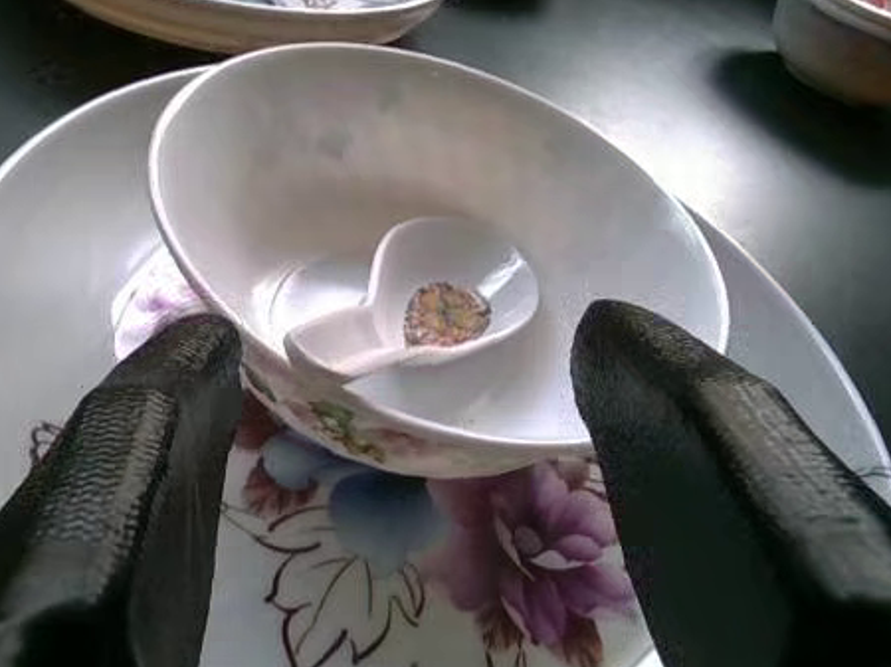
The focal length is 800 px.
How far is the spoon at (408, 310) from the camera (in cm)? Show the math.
Physical span ≈ 3.8 cm
Opposite edges: (384, 235), (427, 365)
Apparent span = sqrt((427 - 384)^2 + (365 - 235)^2) = 137 px
Distance = focal length * physical span / apparent span = 800 * 3.8 / 137 = 22.2 cm
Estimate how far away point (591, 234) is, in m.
0.221
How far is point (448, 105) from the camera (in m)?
0.235
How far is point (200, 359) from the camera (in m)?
0.090
